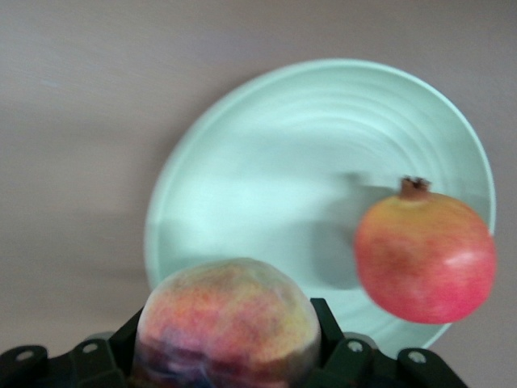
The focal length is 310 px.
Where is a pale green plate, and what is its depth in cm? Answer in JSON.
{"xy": [282, 145], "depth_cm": 20.0}
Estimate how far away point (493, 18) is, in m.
0.20
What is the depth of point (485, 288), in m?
0.16
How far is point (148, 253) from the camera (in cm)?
21.1
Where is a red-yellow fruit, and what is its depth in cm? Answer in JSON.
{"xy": [425, 251], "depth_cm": 16.3}
